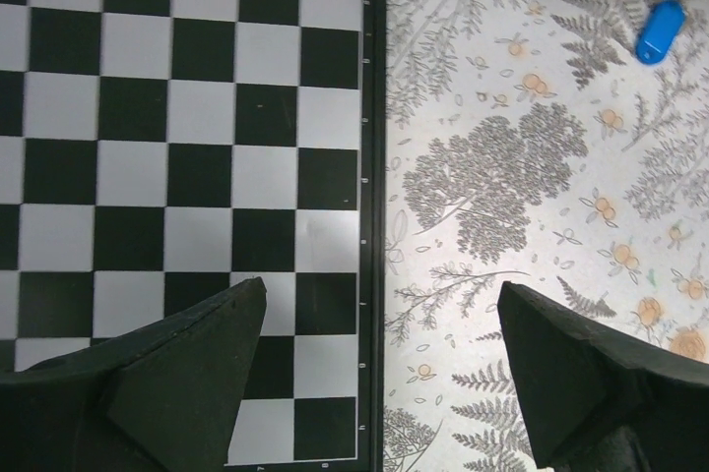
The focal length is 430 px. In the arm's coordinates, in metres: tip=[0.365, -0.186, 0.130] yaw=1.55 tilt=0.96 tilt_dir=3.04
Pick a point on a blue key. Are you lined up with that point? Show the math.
Blue key: at (667, 20)
Where the gripper would land, going straight down: (362, 286)
Error right in the picture ≈ 0.208 m
Error up in the picture ≈ 0.182 m
Picture right, in the arm's axes = (cos(yaw), sin(yaw)) = (cos(1.55), sin(1.55)) = (0.021, 1.000)
Picture up, in the arm's axes = (-sin(yaw), cos(yaw)) = (-1.000, 0.021)
Move = error right × picture right + error up × picture up = 0.208 × (0.021, 1.000) + 0.182 × (-1.000, 0.021) = (-0.178, 0.212) m
Target = tip + move = (0.365, -0.186) + (-0.178, 0.212) = (0.187, 0.026) m
Distance to move = √((-0.178)² + 0.212²) = 0.277 m
Lined up (within 0.02 m)? 0.277 ≥ 0.02, so no
